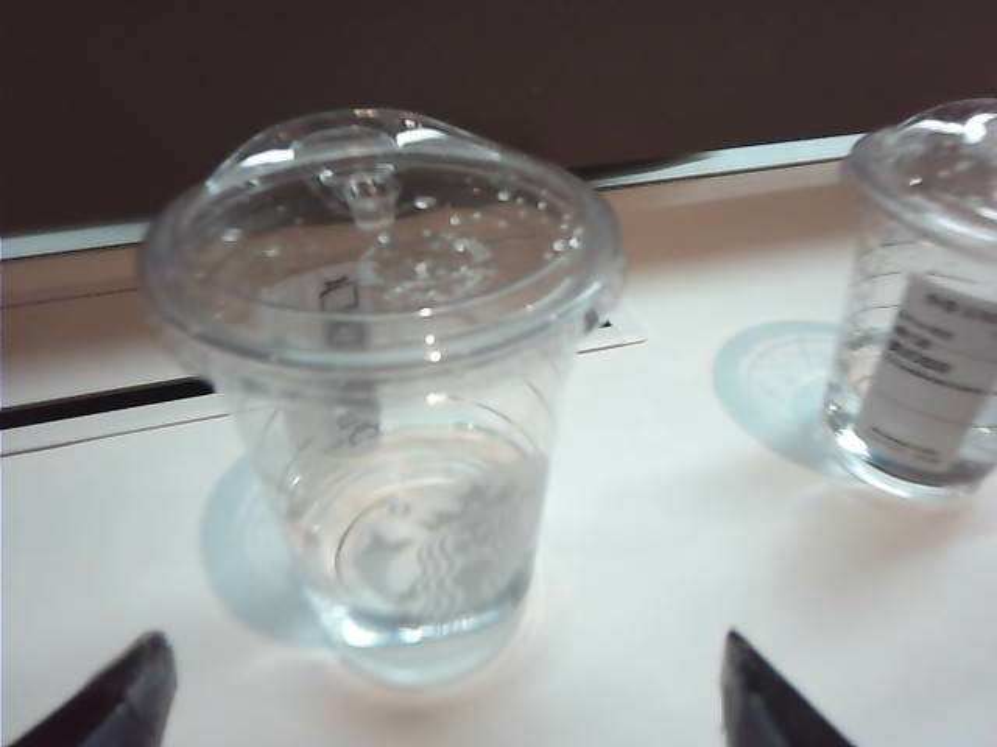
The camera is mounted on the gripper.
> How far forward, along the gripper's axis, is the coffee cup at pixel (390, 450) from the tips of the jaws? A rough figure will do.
6 in.
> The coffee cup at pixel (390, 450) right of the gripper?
No.
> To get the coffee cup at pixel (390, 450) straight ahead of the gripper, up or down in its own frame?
Down.
